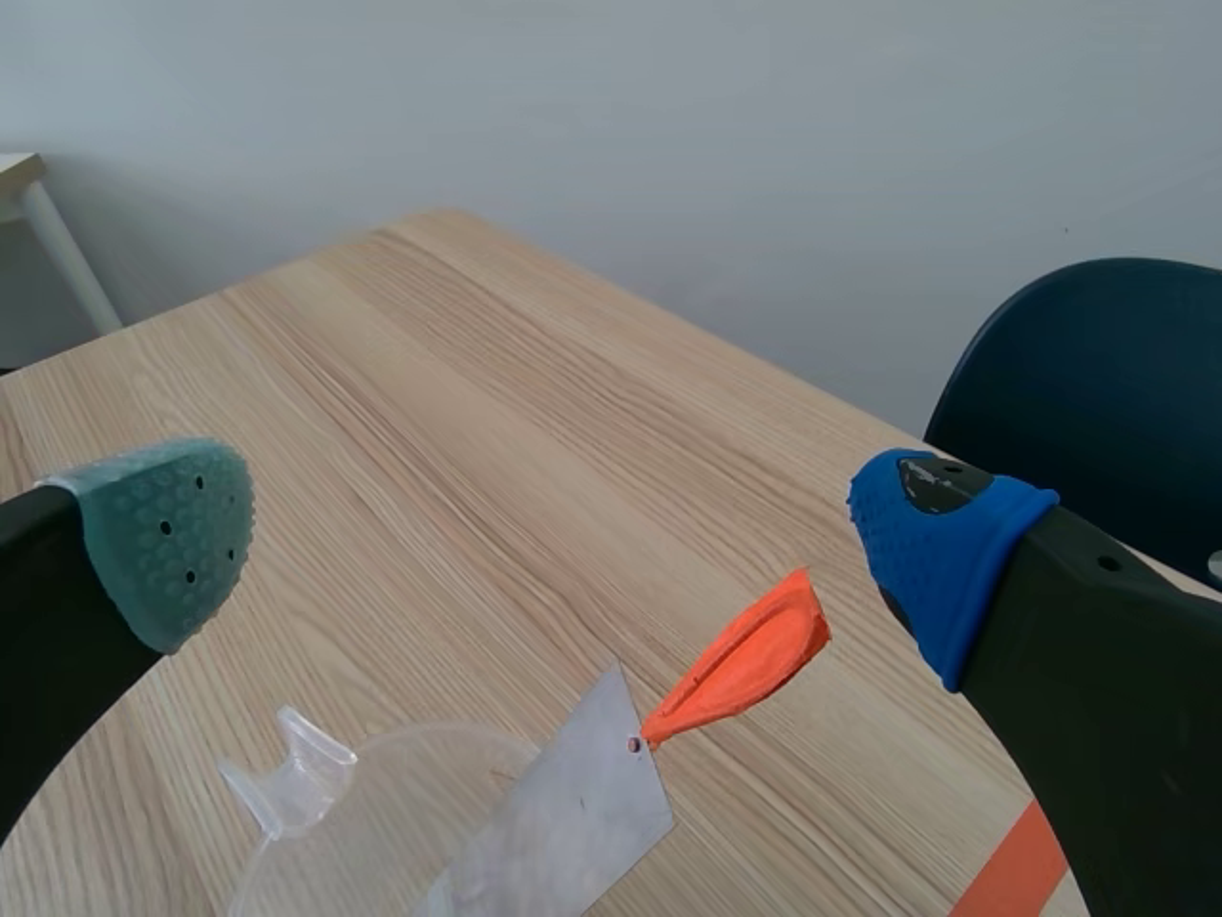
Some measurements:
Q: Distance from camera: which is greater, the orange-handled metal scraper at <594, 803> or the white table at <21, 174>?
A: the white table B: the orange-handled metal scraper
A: A: the white table
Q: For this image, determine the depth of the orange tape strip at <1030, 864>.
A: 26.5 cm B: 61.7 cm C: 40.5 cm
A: A: 26.5 cm
